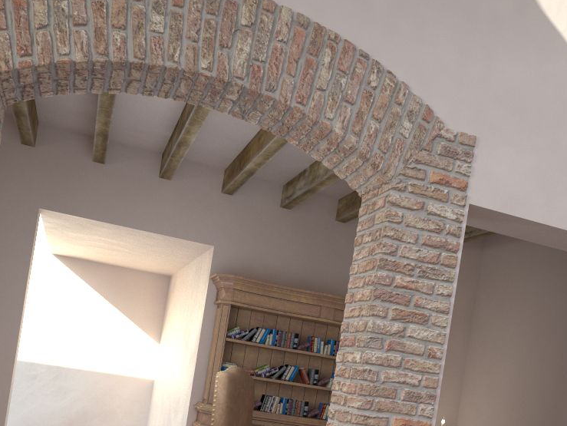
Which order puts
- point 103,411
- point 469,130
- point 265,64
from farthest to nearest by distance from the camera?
1. point 103,411
2. point 469,130
3. point 265,64

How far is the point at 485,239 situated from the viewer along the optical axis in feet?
22.9

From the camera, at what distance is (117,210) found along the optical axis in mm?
6011

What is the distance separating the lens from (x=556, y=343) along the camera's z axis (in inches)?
215

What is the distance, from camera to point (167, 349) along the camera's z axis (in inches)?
312

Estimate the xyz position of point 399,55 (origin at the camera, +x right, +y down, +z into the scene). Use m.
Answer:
(0.57, -0.75, 3.65)

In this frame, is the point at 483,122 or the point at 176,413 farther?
the point at 176,413

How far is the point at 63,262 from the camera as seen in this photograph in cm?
862

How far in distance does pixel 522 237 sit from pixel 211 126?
2.37 meters

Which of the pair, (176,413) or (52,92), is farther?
(176,413)

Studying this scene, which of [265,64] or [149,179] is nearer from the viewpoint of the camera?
[265,64]

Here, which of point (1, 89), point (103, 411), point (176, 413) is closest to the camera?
point (1, 89)

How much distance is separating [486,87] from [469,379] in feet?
11.9

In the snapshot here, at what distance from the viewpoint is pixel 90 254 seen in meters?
8.09

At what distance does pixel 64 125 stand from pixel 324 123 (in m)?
3.11

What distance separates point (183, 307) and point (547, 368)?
12.1 ft

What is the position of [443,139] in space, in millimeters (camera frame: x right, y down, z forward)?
(805, -362, 3640)

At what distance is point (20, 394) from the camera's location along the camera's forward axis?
8.19 meters

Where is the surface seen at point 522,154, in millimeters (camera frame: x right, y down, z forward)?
(1265, -304, 3774)

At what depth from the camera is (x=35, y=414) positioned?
8.20m

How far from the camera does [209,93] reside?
11.6 ft

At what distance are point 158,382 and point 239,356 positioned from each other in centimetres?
255

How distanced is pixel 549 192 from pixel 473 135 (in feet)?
1.78
